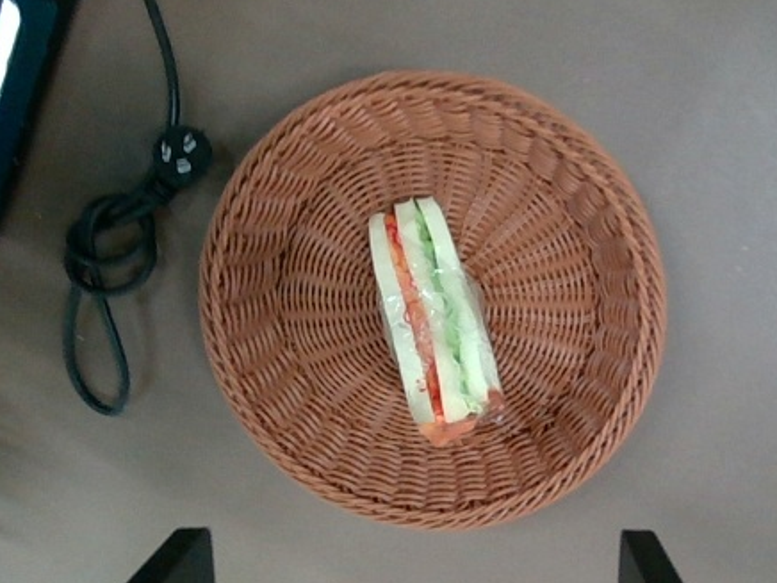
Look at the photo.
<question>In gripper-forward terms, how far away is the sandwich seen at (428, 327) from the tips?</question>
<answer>22.9 cm.</answer>
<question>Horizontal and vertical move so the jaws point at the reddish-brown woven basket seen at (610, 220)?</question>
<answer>9.5 cm right, then 6.8 cm up.</answer>
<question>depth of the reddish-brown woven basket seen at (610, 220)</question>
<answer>41.2 cm.</answer>
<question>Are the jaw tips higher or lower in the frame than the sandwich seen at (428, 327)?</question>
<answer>Lower.</answer>
